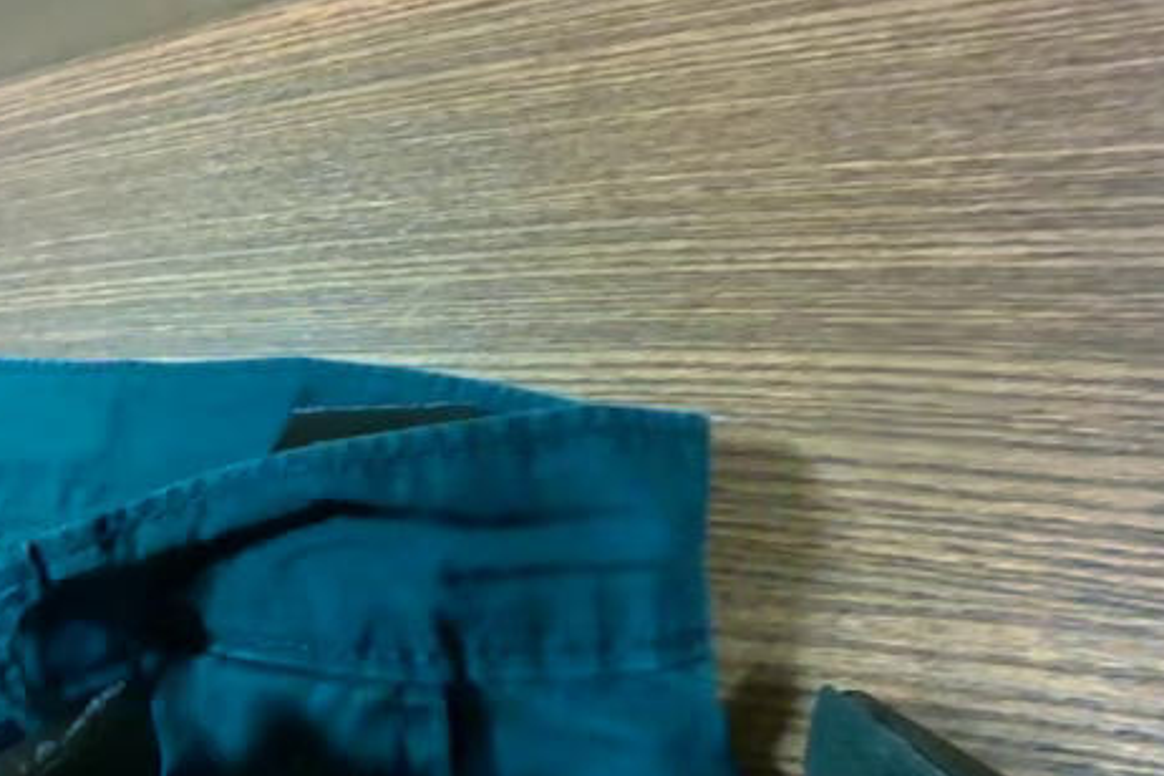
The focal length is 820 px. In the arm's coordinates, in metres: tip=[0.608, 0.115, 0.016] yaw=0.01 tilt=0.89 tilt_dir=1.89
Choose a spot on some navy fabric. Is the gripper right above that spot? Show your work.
Navy fabric: pixel (404, 600)
Where the gripper would land: (543, 733)
Offset right in the image ~ -0.018 m
Offset up in the image ~ 0.018 m
Image right, in the arm's axes = (cos(yaw), sin(yaw)) = (cos(0.01), sin(0.01)) = (1.000, 0.010)
Image up, in the arm's axes = (-sin(yaw), cos(yaw)) = (-0.010, 1.000)
Move = offset right * image right + offset up * image up = -0.018 * (1.000, 0.010) + 0.018 * (-0.010, 1.000) = (-0.018, 0.018) m
Goal = tip + move = (0.608, 0.115) + (-0.018, 0.018) = (0.590, 0.133) m
Distance to move = sqrt((-0.018)**2 + 0.018**2) = 0.025 m
Lined up (within 0.02 m)? 0.025 >= 0.02, so no
